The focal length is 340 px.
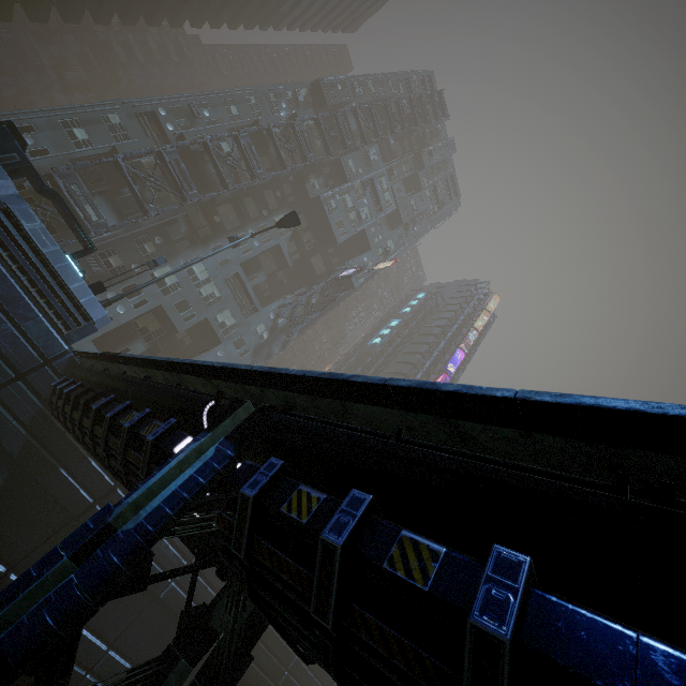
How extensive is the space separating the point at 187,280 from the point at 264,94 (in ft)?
75.7

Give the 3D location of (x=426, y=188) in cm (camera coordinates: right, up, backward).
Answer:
(1478, 2756, -6103)

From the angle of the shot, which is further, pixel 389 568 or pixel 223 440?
pixel 223 440

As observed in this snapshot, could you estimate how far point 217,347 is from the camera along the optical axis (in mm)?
33938

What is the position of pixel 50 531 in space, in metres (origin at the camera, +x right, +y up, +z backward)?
(-11.88, -7.65, -13.95)

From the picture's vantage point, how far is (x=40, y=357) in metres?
13.7

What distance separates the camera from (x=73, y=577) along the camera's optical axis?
3.86 meters

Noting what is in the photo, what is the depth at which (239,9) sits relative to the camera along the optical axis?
147 ft

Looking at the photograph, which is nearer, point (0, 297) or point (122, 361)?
point (122, 361)

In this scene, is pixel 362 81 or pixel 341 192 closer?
pixel 341 192

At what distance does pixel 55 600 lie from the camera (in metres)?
3.58

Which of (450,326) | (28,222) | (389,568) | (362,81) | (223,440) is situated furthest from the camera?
(450,326)

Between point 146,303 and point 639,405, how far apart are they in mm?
33223

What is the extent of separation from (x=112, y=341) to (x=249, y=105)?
91.8 feet

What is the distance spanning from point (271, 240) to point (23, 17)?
4799 cm

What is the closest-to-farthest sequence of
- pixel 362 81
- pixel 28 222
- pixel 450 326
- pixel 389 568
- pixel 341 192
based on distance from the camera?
pixel 389 568 → pixel 28 222 → pixel 341 192 → pixel 362 81 → pixel 450 326

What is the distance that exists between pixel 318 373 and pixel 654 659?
338cm

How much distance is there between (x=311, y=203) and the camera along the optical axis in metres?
41.2

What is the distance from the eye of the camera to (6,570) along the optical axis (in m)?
13.2

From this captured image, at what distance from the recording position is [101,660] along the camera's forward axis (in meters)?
15.1

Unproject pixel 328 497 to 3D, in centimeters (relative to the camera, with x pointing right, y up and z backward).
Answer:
(-15, -160, -354)

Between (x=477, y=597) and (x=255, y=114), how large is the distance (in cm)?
4498

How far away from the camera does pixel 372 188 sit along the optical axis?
4806 centimetres
